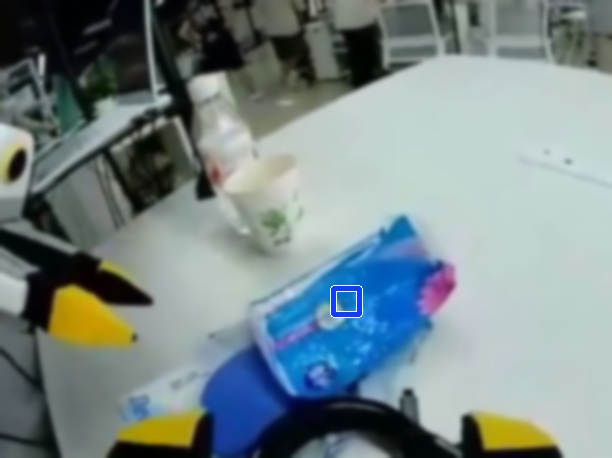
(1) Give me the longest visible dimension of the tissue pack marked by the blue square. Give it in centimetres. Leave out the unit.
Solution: 13.3
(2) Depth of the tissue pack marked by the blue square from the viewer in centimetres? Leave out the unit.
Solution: 24.4
